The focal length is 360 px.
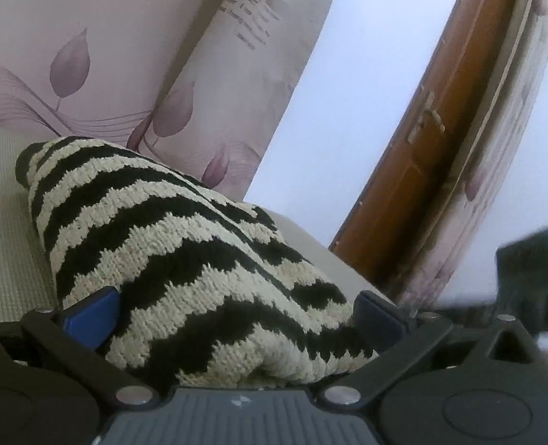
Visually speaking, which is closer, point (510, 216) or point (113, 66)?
point (113, 66)

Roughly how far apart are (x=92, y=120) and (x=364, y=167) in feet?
2.36

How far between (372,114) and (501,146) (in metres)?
0.79

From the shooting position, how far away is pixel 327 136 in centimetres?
78.3

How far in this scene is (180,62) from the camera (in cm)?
45.4

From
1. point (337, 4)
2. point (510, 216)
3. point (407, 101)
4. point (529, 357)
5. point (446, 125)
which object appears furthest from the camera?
point (510, 216)

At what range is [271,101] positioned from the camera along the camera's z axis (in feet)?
1.96

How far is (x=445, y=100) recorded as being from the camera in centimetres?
106.6

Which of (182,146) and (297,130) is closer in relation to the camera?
(182,146)

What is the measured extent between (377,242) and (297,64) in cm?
79.4

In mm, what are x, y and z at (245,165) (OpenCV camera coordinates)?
(-51, -105, 652)

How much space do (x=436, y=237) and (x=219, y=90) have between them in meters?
1.07

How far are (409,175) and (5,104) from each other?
1.13 m

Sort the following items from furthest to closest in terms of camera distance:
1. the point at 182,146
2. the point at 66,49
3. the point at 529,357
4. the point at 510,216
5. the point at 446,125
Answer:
the point at 510,216 → the point at 446,125 → the point at 182,146 → the point at 66,49 → the point at 529,357

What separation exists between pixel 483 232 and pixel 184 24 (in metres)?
1.56

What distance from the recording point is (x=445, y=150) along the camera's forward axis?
1232mm

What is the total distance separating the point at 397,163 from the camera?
1046 millimetres

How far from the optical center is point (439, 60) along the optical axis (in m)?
0.93

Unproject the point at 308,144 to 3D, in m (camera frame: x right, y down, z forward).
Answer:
(0.076, -0.167, 0.758)

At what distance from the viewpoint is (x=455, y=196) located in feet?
4.07

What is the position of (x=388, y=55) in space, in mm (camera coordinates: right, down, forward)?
(289, -402, 776)

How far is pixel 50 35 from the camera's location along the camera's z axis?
31.5 cm
